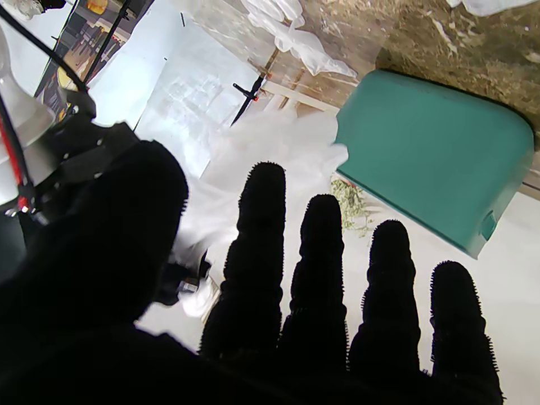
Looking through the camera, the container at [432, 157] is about 32 cm away.
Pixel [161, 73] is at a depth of 336 cm.
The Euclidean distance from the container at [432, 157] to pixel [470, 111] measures 6 cm.
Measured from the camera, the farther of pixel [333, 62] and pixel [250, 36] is pixel [250, 36].
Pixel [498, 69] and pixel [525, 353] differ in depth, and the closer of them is pixel [498, 69].
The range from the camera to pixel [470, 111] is 31 cm.
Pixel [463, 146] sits 31 cm from the camera.
